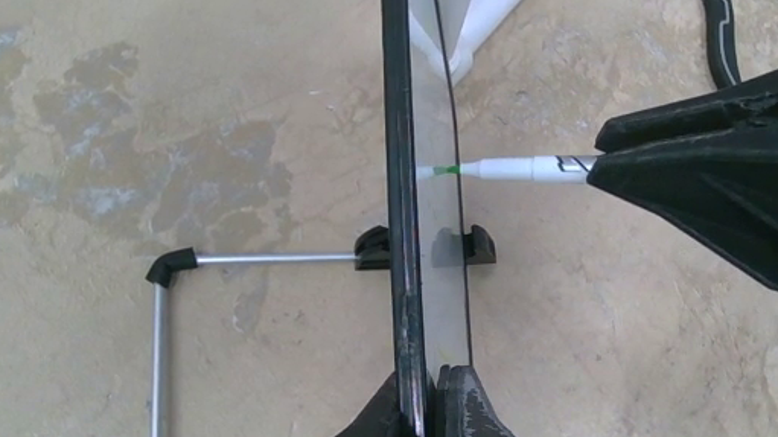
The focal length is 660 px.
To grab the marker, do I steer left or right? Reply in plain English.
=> Right.
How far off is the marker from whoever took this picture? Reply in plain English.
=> Approximately 234 millimeters.
